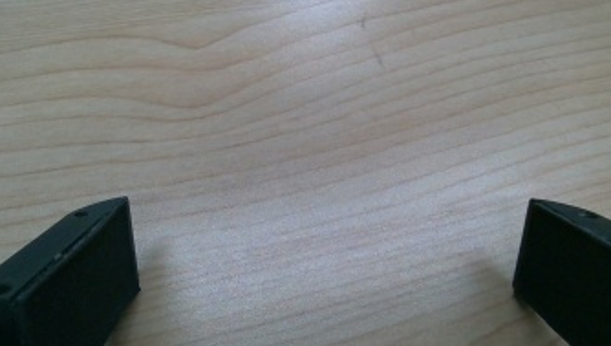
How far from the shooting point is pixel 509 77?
12.9cm

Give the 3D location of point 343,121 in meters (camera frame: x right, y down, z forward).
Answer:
(0.011, -0.015, 0.118)

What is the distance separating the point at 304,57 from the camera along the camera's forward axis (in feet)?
0.426

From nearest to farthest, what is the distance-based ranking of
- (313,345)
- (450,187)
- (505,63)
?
(313,345) < (450,187) < (505,63)

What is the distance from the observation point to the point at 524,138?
0.384 feet

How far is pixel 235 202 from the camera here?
4.07 inches

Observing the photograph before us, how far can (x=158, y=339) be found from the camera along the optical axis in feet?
0.281

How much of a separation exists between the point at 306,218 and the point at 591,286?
0.195 ft

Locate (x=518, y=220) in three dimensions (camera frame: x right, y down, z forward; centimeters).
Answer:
(5.5, 1.2, 10.4)

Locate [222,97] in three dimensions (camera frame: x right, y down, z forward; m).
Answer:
(-0.025, -0.023, 0.120)

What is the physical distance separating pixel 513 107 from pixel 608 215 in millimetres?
39

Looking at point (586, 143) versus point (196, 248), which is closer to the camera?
point (196, 248)

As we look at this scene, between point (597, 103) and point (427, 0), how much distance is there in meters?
0.064

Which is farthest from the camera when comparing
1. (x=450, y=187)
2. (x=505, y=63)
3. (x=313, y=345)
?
(x=505, y=63)

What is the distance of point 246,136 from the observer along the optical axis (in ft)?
0.373

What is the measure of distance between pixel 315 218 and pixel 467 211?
0.131 feet

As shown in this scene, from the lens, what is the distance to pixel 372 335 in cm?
8.9

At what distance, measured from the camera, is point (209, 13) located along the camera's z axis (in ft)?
0.455

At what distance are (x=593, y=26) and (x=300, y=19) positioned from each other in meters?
0.100

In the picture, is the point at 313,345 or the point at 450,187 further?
the point at 450,187

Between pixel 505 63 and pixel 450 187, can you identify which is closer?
pixel 450 187

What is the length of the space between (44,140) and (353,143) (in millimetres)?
89

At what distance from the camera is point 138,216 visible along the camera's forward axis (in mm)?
100
